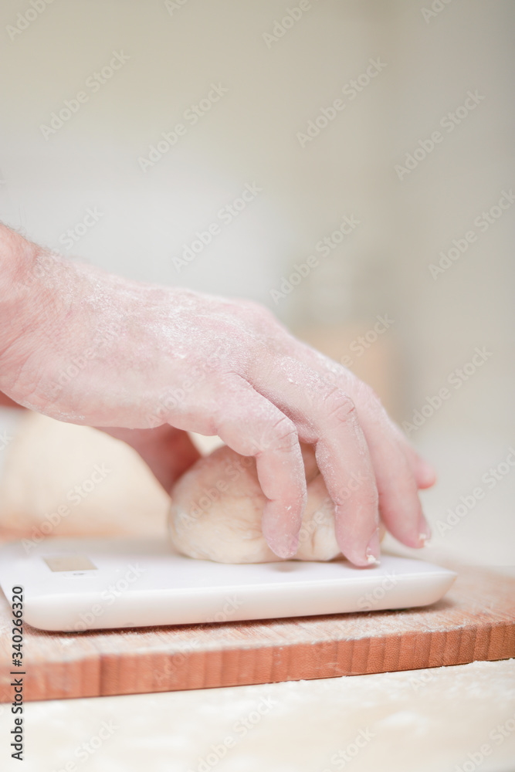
How far does the camera sit from the raw dough near (239, 509) in metres? Leave out the unit.
0.436
